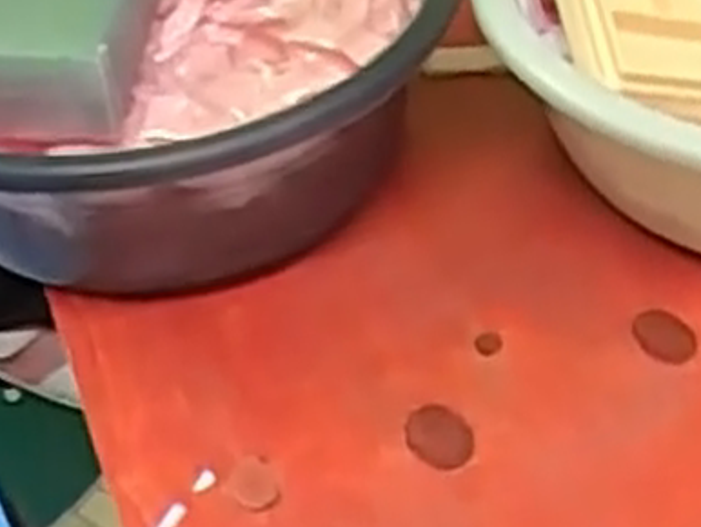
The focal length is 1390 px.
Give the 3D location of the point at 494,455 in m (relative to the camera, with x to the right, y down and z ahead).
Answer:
(0.053, 0.070, 0.513)

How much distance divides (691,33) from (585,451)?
0.180 meters

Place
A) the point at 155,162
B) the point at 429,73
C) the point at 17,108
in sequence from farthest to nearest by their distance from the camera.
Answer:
the point at 429,73, the point at 17,108, the point at 155,162

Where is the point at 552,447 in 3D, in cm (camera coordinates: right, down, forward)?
(7.4, 6.8, 51.1)

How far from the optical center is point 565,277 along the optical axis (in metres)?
0.569

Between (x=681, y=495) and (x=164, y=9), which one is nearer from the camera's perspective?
(x=681, y=495)

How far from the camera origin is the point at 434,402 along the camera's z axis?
531 millimetres

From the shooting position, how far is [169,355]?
1.847 ft

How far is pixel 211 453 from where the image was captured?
20.66 inches

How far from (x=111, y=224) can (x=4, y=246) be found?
0.056 metres

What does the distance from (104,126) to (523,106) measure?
20.1cm

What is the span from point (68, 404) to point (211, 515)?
974 mm

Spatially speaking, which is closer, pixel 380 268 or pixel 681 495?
pixel 681 495

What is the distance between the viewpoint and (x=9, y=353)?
143.3 centimetres

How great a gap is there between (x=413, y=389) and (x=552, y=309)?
2.63 inches

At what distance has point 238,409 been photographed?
0.536 metres

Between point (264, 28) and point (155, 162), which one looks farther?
point (264, 28)

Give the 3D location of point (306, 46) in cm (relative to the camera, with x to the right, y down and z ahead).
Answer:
(-1.9, -9.2, 59.2)

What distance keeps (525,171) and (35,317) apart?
75.6 centimetres

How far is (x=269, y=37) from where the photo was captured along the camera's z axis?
0.605m

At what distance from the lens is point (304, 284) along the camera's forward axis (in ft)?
1.912

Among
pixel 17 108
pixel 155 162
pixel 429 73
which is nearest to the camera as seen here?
pixel 155 162

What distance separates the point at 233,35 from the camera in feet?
2.002
